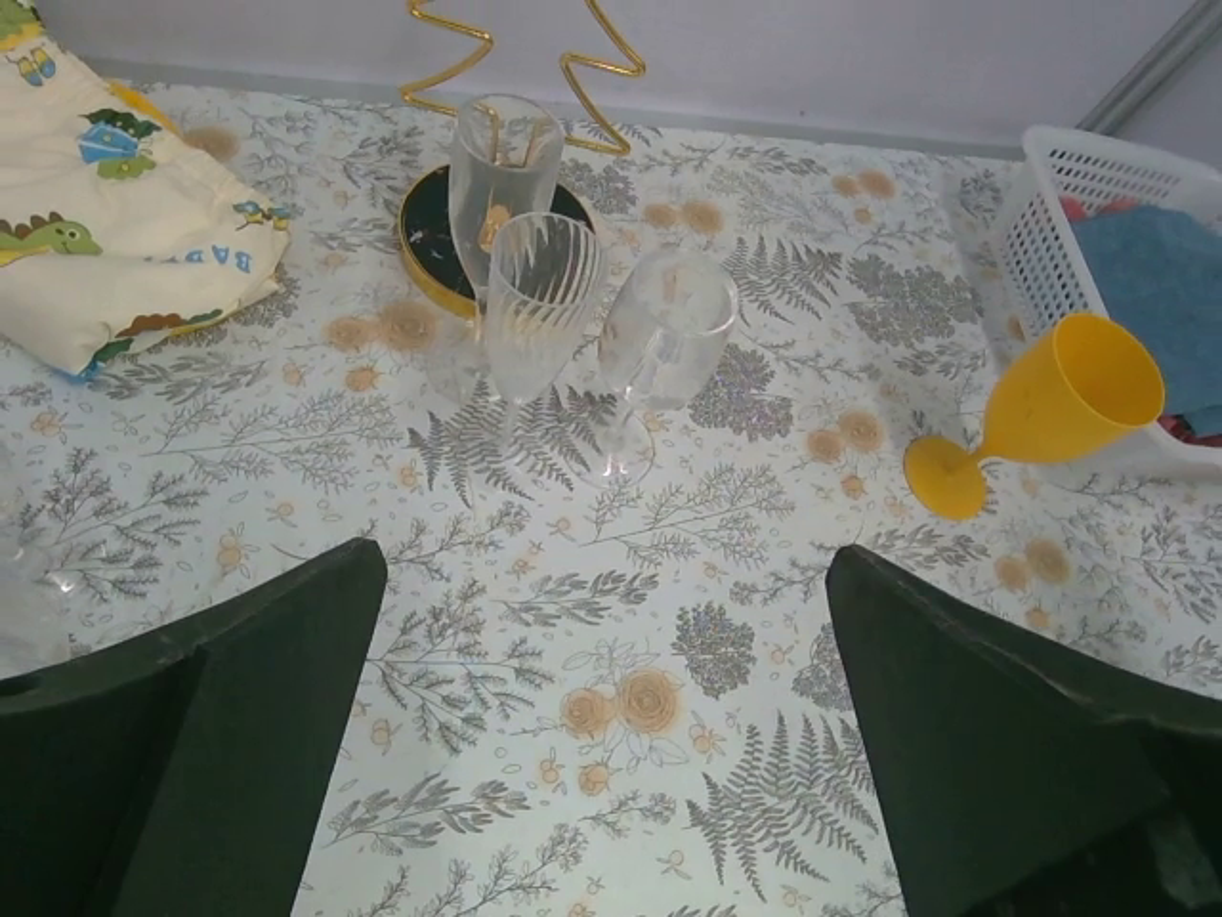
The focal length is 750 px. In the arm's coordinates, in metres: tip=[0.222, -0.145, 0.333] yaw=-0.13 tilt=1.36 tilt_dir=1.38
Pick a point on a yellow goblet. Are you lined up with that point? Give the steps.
Yellow goblet: at (1066, 415)
Going straight down, the gripper lands at: (458, 749)
Gap right in the picture ~ 0.339 m
Gap up in the picture ~ 0.185 m
Picture right, in the arm's axes = (cos(yaw), sin(yaw)) = (cos(-0.13), sin(-0.13)) = (0.992, -0.130)
Picture up, in the arm's axes = (-sin(yaw), cos(yaw)) = (0.130, 0.992)
Move = gap right * picture right + gap up * picture up = 0.339 * (0.992, -0.130) + 0.185 * (0.130, 0.992) = (0.360, 0.139) m
Target = tip + move = (0.222, -0.145) + (0.360, 0.139) = (0.582, -0.006) m
Length of the move = sqrt(0.360**2 + 0.139**2) = 0.386 m
Lined up (within 0.02 m)? 0.386 >= 0.02, so no
